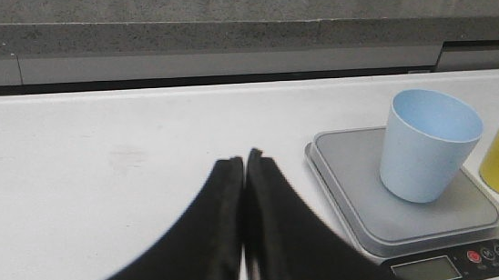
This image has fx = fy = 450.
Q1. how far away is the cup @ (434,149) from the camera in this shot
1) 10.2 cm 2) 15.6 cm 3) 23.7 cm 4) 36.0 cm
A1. 4

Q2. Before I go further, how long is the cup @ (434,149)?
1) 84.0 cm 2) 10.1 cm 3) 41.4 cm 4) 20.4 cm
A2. 2

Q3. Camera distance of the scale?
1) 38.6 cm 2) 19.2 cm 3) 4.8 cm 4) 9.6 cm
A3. 1

